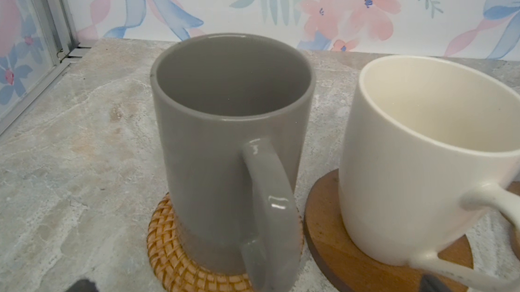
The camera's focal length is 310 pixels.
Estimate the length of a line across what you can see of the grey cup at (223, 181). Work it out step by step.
Real size ≈ 12.6 cm
Edge pixels: (216, 271), (236, 34)
Size in pixels = √((236 − 216)² + (271 − 34)²) = 238 px
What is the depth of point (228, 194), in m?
0.137
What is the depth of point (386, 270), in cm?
19.0
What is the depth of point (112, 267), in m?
0.194
